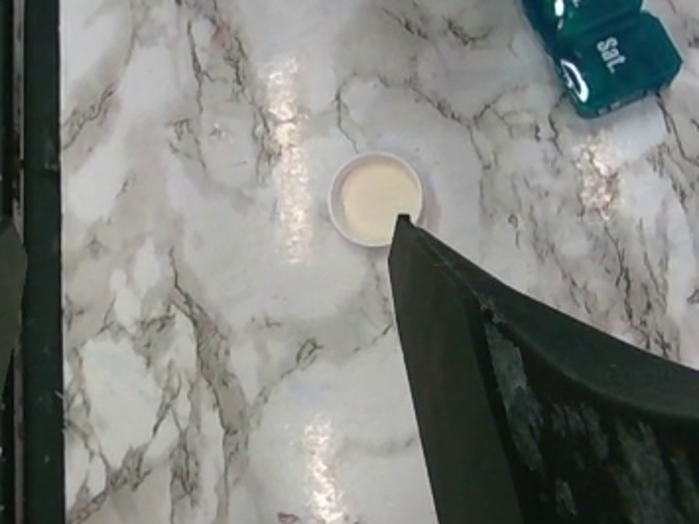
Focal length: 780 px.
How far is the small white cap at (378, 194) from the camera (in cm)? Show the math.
Actual size ≈ 4.1 cm
Edges: (340, 231), (409, 166)
Apparent size = √((409 − 340)² + (231 − 166)²) = 95 px
Distance from the camera = focal length × actual size / apparent size = 780 × 4.1 / 95 = 33.7 cm
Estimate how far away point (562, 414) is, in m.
0.073
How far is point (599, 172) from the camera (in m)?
0.303
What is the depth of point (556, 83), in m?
0.316
